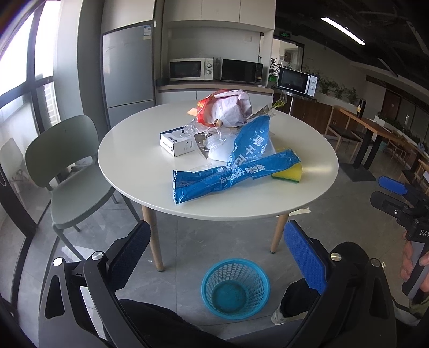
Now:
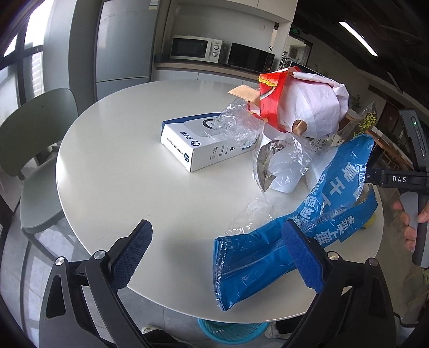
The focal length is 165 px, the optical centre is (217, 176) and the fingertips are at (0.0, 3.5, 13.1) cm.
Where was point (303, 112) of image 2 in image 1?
[218, 114]
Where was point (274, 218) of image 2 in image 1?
[209, 168]
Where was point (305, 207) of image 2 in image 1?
[228, 162]
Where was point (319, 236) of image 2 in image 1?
[233, 174]
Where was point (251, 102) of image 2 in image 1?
[196, 116]
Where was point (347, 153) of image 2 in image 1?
[252, 129]
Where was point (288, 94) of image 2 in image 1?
[212, 107]
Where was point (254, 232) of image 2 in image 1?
[194, 172]
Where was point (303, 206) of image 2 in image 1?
[227, 162]
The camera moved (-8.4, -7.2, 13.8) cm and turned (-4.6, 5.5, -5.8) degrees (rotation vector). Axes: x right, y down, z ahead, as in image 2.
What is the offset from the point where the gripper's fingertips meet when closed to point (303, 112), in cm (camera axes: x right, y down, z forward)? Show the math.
Match in image 1: (218, 114)
Lens distortion: too large to triangulate
Depth by eye: about 11.8 cm
Right of the camera: about 7.3 cm
Down from the camera: about -5.5 cm
Offset = (right, down, depth) - fingertips = (7.3, -5.5, 11.8) - (0.0, 3.5, 13.1) = (7.3, -9.0, -1.3) cm
Between the fingers? no
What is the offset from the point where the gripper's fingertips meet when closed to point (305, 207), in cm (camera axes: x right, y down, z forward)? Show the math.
Match in image 1: (228, 162)
Lens distortion: too large to triangulate
Depth by eye: about 13.2 cm
Right of the camera: about 8.0 cm
Down from the camera: about 2.8 cm
Offset = (right, down, depth) - fingertips = (8.0, 2.8, 13.2) - (0.0, 3.5, 13.1) = (8.0, -0.7, 0.1) cm
Between the fingers? no
